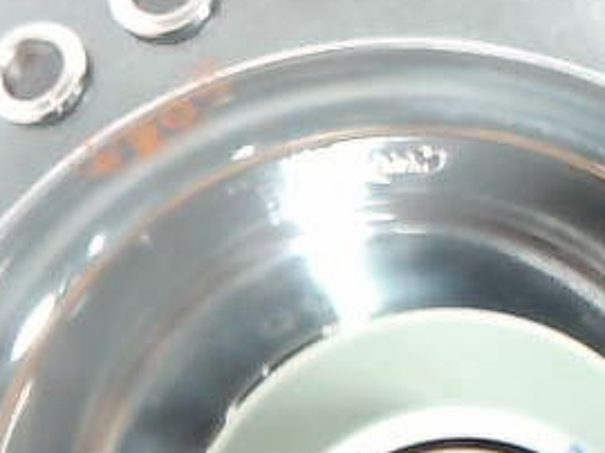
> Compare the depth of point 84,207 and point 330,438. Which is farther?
Point 84,207.
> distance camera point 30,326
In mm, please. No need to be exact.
220 mm.
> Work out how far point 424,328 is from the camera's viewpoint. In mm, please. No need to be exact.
134 mm.
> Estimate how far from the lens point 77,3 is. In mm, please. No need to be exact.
185 mm.
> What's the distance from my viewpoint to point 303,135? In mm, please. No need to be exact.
215 mm.
